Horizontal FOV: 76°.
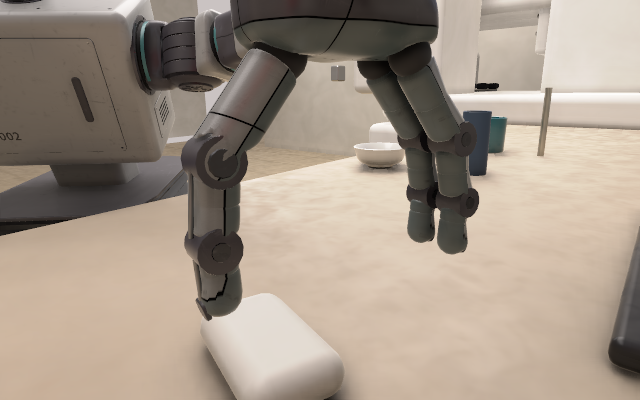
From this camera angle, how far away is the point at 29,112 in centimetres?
70.6

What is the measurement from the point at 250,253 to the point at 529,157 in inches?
34.87

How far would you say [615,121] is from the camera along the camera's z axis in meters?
1.720

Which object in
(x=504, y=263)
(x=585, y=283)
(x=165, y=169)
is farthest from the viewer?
(x=165, y=169)

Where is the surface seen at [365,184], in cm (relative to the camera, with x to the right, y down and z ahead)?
(8.8, -3.0, 79.8)

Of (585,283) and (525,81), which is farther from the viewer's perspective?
(525,81)

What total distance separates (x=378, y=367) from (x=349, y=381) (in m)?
0.024

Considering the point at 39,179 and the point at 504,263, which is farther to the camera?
the point at 39,179

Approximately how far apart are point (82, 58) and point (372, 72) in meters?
0.630

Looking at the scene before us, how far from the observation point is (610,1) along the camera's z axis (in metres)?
2.076

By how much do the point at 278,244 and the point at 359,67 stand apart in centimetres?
32.2

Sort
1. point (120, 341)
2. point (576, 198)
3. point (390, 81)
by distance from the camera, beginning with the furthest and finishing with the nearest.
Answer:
point (576, 198), point (120, 341), point (390, 81)

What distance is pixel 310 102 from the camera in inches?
238.21

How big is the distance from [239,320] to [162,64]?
591mm

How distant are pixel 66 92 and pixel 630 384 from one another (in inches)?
31.80

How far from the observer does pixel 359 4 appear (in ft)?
0.493

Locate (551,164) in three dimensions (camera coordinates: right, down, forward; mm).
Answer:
(546, -84, 975)

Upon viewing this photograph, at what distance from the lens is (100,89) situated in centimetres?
69.1

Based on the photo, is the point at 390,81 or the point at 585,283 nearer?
the point at 390,81

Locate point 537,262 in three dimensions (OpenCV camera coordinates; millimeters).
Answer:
(229, 66, 435)

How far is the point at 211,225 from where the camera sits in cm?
15.5

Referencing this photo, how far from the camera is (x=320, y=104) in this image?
594.0cm

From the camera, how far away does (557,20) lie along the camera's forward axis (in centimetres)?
224.0
